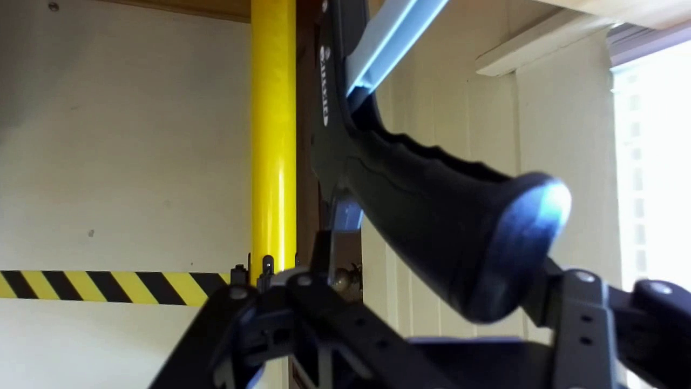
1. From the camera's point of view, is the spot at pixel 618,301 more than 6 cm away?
Yep.
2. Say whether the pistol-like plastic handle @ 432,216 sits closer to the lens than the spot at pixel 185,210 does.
Yep.
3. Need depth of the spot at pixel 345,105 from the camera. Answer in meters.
0.18 m.
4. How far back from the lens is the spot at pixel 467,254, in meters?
0.10 m.
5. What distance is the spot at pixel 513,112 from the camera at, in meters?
0.47 m.
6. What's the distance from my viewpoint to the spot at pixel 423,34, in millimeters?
649 mm.
